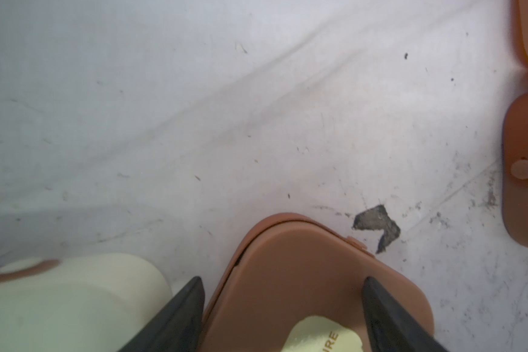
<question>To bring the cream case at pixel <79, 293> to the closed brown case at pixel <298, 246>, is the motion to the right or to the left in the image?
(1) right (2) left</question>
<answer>1</answer>
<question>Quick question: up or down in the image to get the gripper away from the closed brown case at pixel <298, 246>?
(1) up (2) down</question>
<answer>2</answer>
